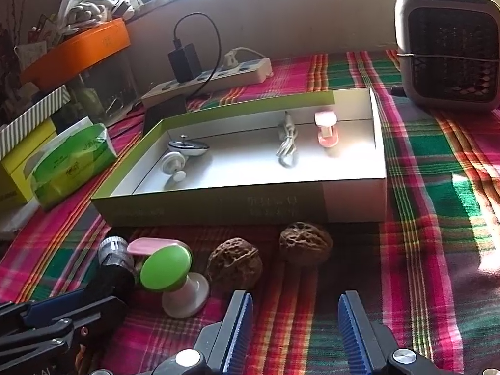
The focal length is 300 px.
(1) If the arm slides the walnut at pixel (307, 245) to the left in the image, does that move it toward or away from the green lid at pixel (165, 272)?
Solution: toward
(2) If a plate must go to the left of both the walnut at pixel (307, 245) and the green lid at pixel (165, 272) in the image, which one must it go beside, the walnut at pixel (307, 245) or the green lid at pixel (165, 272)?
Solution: the green lid
